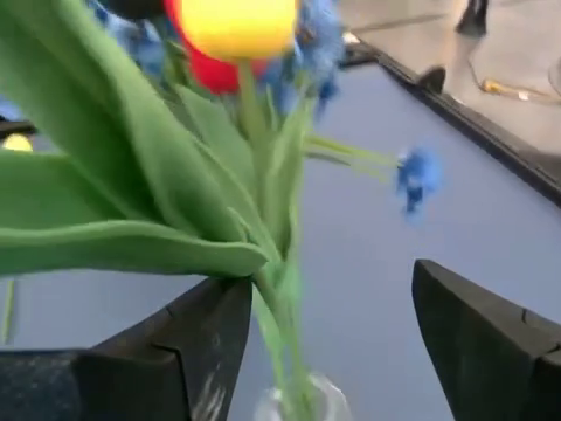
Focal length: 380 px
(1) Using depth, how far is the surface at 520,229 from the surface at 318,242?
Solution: 0.244 m or so.
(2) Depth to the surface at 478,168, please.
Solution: About 0.522 m from the camera.
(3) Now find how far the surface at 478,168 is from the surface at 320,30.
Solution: I get 0.430 m.
